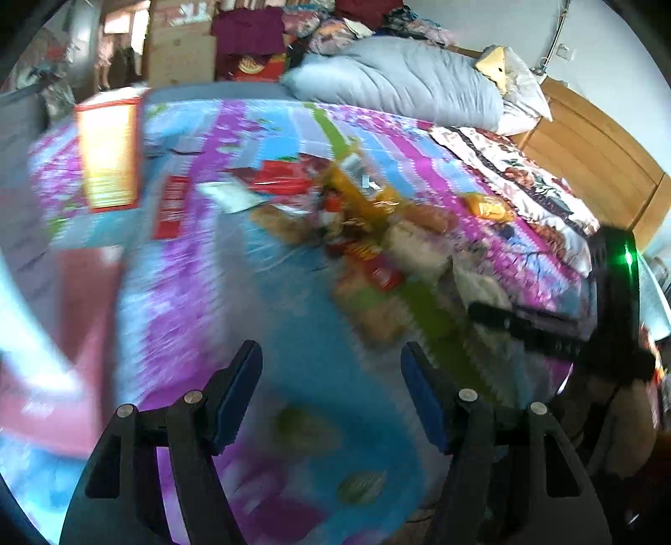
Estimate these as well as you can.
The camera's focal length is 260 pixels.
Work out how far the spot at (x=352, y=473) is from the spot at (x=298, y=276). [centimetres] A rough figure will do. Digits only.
17
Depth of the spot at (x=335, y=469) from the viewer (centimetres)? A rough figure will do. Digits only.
13
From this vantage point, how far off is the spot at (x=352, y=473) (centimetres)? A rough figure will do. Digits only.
13
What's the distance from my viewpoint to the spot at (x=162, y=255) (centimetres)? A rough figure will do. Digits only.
20
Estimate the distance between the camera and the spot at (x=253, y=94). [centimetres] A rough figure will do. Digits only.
69
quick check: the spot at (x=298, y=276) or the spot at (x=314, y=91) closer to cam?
spot at (x=298, y=276)
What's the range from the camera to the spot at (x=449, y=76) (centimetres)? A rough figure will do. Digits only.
69
